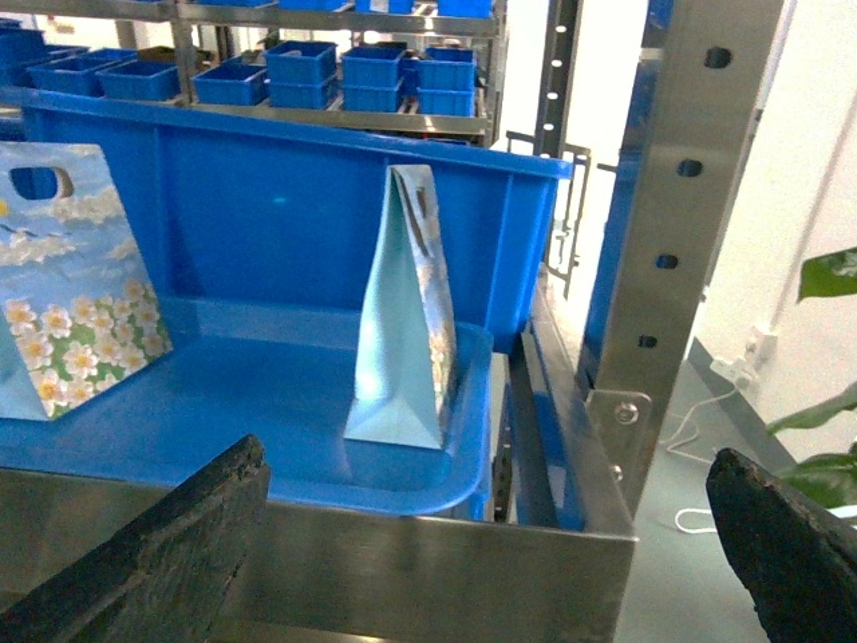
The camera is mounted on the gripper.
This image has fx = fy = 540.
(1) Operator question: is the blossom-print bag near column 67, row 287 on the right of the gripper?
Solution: No.
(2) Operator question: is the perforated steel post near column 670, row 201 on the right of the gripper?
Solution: Yes.
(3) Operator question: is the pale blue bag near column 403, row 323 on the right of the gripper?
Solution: No.
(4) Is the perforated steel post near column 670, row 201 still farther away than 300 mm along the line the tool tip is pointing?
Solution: No.
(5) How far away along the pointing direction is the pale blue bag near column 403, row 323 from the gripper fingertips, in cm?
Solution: Estimated 18.3 cm.
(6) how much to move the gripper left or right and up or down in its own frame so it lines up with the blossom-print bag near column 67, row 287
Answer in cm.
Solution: Move 23.9 cm to the left and 6.6 cm down.
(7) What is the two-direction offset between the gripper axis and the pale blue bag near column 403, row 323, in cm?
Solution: To line the gripper up with the pale blue bag near column 403, row 323 in its own frame, it should move 3.3 cm to the left and 7.3 cm down.
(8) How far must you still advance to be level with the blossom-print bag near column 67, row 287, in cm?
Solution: About 21.4 cm, forward only.
